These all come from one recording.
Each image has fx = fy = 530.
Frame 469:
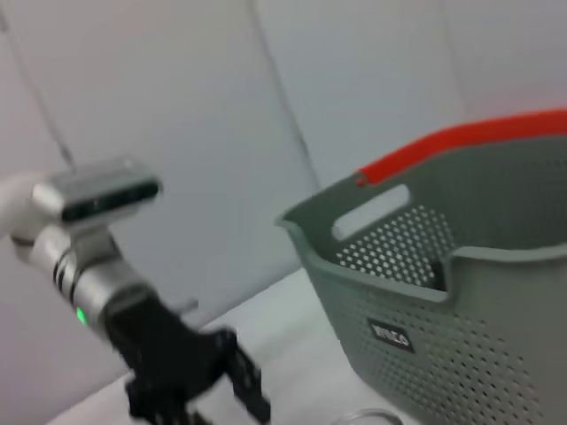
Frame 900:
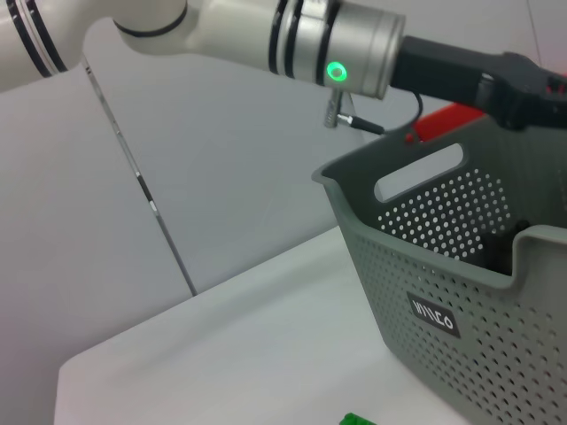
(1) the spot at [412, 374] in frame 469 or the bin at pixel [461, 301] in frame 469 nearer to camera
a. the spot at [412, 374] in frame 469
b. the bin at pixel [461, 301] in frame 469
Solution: b.
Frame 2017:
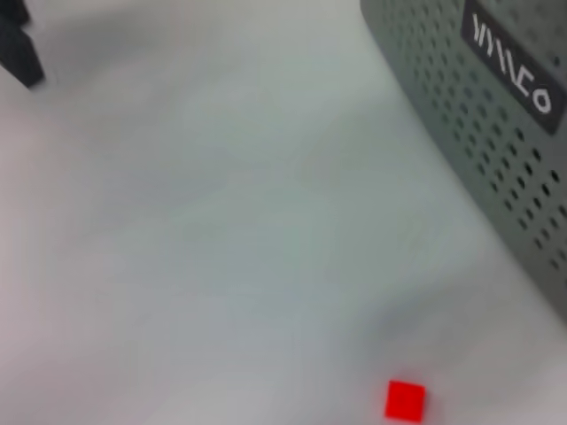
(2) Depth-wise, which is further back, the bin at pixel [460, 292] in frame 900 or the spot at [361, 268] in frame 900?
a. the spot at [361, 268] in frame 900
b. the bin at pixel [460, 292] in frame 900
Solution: a.
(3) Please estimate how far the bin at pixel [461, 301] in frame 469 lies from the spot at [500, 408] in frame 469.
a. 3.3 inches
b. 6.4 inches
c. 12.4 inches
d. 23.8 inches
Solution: a.
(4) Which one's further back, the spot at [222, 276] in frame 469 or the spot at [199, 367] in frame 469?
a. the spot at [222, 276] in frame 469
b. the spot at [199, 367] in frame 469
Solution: a.
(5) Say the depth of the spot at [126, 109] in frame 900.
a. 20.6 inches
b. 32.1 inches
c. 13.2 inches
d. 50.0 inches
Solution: b.
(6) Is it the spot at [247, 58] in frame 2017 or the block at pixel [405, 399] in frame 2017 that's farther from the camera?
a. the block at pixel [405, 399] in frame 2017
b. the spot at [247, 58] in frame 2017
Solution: b.
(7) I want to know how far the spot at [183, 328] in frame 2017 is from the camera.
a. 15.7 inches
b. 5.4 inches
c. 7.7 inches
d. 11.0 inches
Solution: d.
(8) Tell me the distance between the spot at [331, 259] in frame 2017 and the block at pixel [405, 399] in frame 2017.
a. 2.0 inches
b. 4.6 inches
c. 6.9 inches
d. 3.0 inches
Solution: d.
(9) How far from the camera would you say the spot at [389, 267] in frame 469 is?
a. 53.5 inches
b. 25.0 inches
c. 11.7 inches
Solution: b.
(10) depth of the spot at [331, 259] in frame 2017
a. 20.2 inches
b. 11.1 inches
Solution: b.
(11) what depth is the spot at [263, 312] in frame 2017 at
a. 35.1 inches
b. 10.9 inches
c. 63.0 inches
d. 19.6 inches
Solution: b.
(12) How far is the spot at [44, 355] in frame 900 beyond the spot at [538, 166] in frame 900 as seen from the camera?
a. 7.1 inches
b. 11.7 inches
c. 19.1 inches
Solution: b.
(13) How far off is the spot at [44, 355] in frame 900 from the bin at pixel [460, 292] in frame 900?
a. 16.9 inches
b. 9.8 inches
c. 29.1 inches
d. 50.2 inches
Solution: c.
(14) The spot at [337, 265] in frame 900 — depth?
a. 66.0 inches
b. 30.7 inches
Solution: b.
